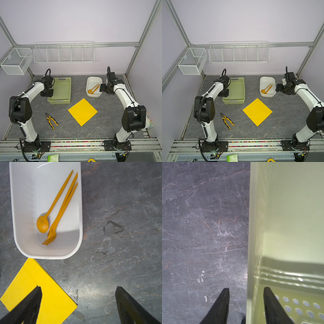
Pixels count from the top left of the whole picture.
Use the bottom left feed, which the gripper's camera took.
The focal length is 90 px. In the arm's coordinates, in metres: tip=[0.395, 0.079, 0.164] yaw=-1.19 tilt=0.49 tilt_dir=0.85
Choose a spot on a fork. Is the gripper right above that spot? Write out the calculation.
Fork: at (50, 237)
Going straight down, the gripper lands at: (90, 258)
Gap right in the image ≈ -0.105 m
Gap up in the image ≈ 0.052 m
Image right, in the arm's axes = (cos(yaw), sin(yaw)) = (cos(-1.19), sin(-1.19)) = (0.372, -0.928)
Image up, in the arm's axes = (-sin(yaw), cos(yaw)) = (0.928, 0.372)
Move = gap right · image right + gap up · image up = -0.105 · (0.372, -0.928) + 0.052 · (0.928, 0.372) = (0.009, 0.117) m
Goal = tip + move = (0.395, 0.079) + (0.009, 0.117) = (0.404, 0.196) m
Length of the move = √(0.009² + 0.117²) = 0.117 m
Lined up (within 0.02 m)? 0.117 ≥ 0.02, so no
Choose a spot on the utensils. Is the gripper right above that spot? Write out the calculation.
Utensils: at (62, 208)
Going straight down, the gripper lands at: (90, 258)
Gap right in the image ≈ -0.075 m
Gap up in the image ≈ 0.125 m
Image right, in the arm's axes = (cos(yaw), sin(yaw)) = (cos(-1.19), sin(-1.19)) = (0.372, -0.928)
Image up, in the arm's axes = (-sin(yaw), cos(yaw)) = (0.928, 0.372)
Move = gap right · image right + gap up · image up = -0.075 · (0.372, -0.928) + 0.125 · (0.928, 0.372) = (0.088, 0.116) m
Goal = tip + move = (0.395, 0.079) + (0.088, 0.116) = (0.483, 0.195) m
Length of the move = √(0.088² + 0.116²) = 0.146 m
Lined up (within 0.02 m)? 0.146 ≥ 0.02, so no
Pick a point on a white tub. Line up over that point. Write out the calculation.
White tub: at (45, 257)
Going straight down, the gripper lands at: (90, 258)
Gap right in the image ≈ -0.092 m
Gap up in the image ≈ 0.012 m
Image right, in the arm's axes = (cos(yaw), sin(yaw)) = (cos(-1.19), sin(-1.19)) = (0.372, -0.928)
Image up, in the arm's axes = (-sin(yaw), cos(yaw)) = (0.928, 0.372)
Move = gap right · image right + gap up · image up = -0.092 · (0.372, -0.928) + 0.012 · (0.928, 0.372) = (-0.023, 0.090) m
Goal = tip + move = (0.395, 0.079) + (-0.023, 0.090) = (0.372, 0.169) m
Length of the move = √((-0.023)² + 0.090²) = 0.093 m
Lined up before the move (within 0.02 m)? 0.093 ≥ 0.02, so no
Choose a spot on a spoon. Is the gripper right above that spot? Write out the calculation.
Spoon: at (42, 224)
Going straight down, the gripper lands at: (90, 258)
Gap right in the image ≈ -0.130 m
Gap up in the image ≈ 0.085 m
Image right, in the arm's axes = (cos(yaw), sin(yaw)) = (cos(-1.19), sin(-1.19)) = (0.372, -0.928)
Image up, in the arm's axes = (-sin(yaw), cos(yaw)) = (0.928, 0.372)
Move = gap right · image right + gap up · image up = -0.130 · (0.372, -0.928) + 0.085 · (0.928, 0.372) = (0.031, 0.152) m
Goal = tip + move = (0.395, 0.079) + (0.031, 0.152) = (0.426, 0.231) m
Length of the move = √(0.031² + 0.152²) = 0.155 m
Lined up (within 0.02 m)? 0.155 ≥ 0.02, so no
